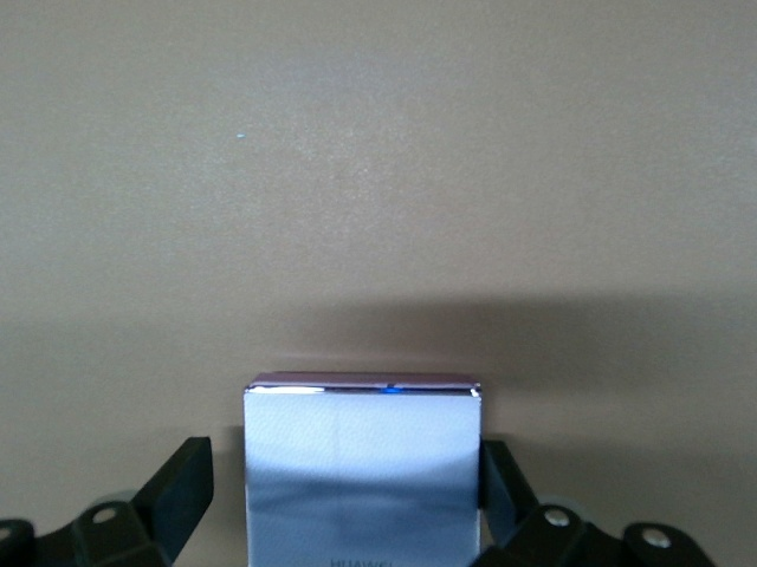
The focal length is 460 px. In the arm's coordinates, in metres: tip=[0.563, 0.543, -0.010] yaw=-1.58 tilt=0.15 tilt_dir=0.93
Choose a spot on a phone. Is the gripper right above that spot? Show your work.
Phone: at (347, 464)
Going straight down, the gripper lands at: (351, 451)
Gap right in the image ≈ 0.004 m
Gap up in the image ≈ 0.007 m, ignoring height (the point only appears below the landing spot because of the viewpoint)
Image right, in the arm's axes = (cos(yaw), sin(yaw)) = (cos(-1.58), sin(-1.58)) = (-0.009, -1.000)
Image up, in the arm's axes = (-sin(yaw), cos(yaw)) = (1.000, -0.009)
Move = gap right × image right + gap up × image up = 0.004 × (-0.009, -1.000) + 0.007 × (1.000, -0.009) = (0.007, -0.004) m
Target = tip + move = (0.563, 0.543) + (0.007, -0.004) = (0.570, 0.539) m
Length of the move = √(0.007² + (-0.004)²) = 0.008 m
Lined up (within 0.02 m)? 0.008 < 0.02, so yes
